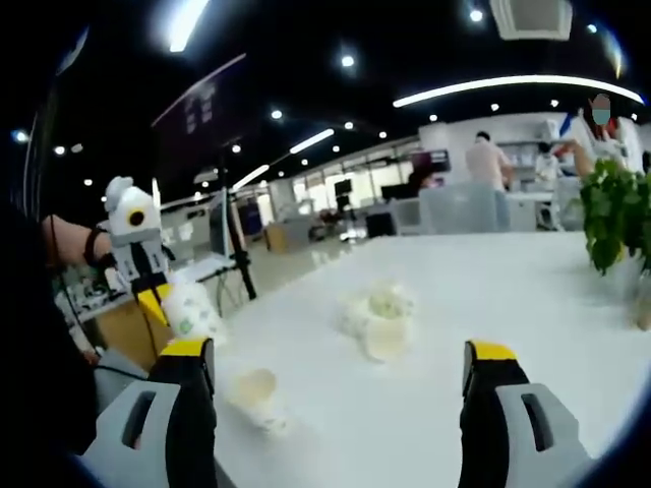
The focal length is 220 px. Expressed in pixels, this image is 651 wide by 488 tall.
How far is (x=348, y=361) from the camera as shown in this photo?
339mm

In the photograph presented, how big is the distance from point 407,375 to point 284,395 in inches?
7.60

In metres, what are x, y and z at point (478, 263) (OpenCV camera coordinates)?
(0.461, 0.053, 0.591)

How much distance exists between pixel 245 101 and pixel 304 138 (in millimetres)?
4474

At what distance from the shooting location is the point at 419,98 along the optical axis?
9.199 ft

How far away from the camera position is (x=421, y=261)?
2.448 feet

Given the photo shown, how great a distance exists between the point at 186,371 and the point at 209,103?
0.816m

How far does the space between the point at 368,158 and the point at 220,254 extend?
17.590 ft

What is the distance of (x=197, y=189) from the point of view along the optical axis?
5.043m

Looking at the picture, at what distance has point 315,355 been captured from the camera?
0.370 m

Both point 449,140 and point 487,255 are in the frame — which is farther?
point 449,140

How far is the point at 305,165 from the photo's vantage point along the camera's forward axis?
5.501 m

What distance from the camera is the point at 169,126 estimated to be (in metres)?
0.585

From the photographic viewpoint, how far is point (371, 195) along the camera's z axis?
214.93 inches

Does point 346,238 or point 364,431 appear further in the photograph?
point 346,238

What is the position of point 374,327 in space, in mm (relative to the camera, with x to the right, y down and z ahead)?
(64, 134, 338)
